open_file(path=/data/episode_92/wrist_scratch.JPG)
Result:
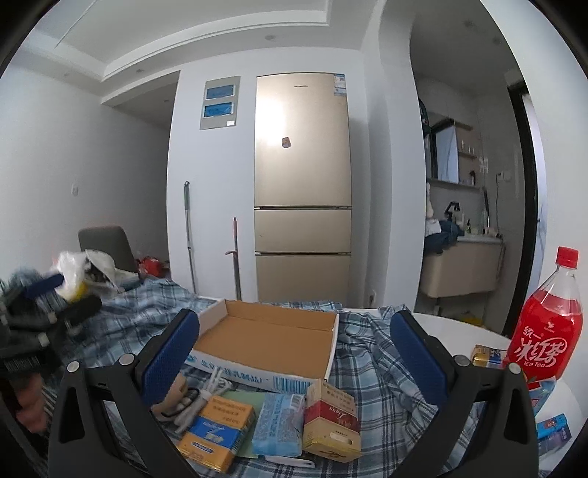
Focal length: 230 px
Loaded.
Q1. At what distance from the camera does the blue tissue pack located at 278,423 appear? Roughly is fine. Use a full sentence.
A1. The camera is separated from the blue tissue pack located at 278,423 by 15 cm.

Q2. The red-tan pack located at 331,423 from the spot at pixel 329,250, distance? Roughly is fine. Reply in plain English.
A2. Straight-line distance, the red-tan pack located at 331,423 to the spot at pixel 329,250: 106 cm.

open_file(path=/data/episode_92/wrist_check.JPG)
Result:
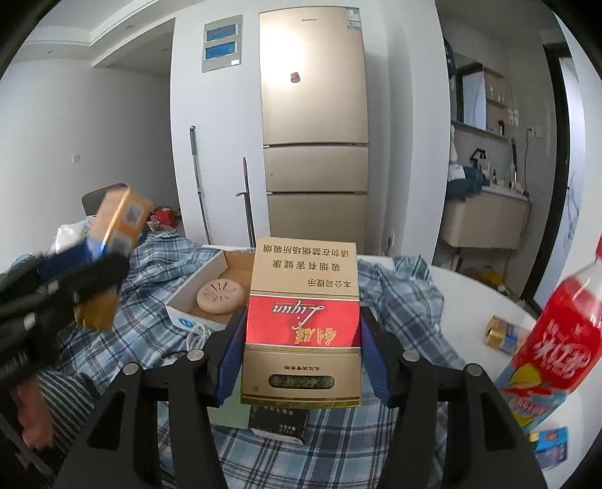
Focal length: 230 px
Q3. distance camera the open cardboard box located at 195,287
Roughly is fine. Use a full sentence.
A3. The open cardboard box located at 195,287 is at a depth of 35 cm.

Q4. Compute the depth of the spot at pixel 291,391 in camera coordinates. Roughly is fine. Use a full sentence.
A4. The photo places the spot at pixel 291,391 at a depth of 9 cm.

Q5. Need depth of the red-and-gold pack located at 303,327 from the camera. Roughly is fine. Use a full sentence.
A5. Along the camera's viewing axis, the red-and-gold pack located at 303,327 is 10 cm out.

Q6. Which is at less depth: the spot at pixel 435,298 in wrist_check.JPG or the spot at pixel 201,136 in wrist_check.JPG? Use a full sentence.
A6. Of the spot at pixel 435,298 in wrist_check.JPG and the spot at pixel 201,136 in wrist_check.JPG, the lower depth value goes to the spot at pixel 435,298 in wrist_check.JPG.

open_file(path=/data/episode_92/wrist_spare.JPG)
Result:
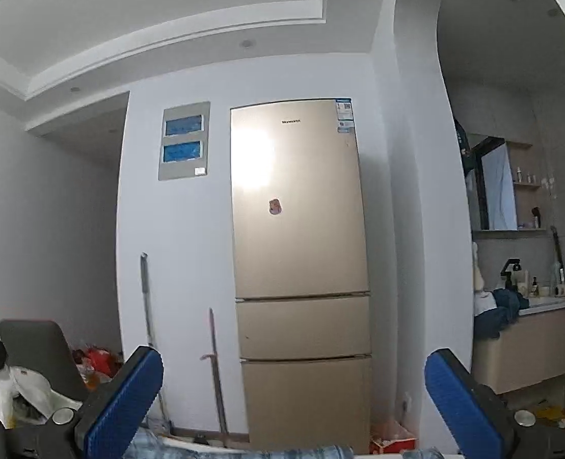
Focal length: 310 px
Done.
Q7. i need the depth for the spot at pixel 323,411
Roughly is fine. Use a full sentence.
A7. The camera depth at the spot at pixel 323,411 is 109 cm.

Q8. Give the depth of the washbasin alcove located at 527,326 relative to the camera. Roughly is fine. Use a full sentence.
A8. The depth of the washbasin alcove located at 527,326 is 107 cm.

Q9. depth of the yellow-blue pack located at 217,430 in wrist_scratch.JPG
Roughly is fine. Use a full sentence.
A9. From the lens, the yellow-blue pack located at 217,430 in wrist_scratch.JPG is about 16 cm away.

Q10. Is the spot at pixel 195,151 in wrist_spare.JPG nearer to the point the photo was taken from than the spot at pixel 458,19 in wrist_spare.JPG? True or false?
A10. False

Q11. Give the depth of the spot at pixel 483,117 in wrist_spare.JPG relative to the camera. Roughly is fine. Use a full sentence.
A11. Relative to the camera, the spot at pixel 483,117 in wrist_spare.JPG sits at a depth of 166 cm.

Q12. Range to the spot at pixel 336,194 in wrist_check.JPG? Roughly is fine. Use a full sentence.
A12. The z-distance from the camera to the spot at pixel 336,194 in wrist_check.JPG is 113 cm.

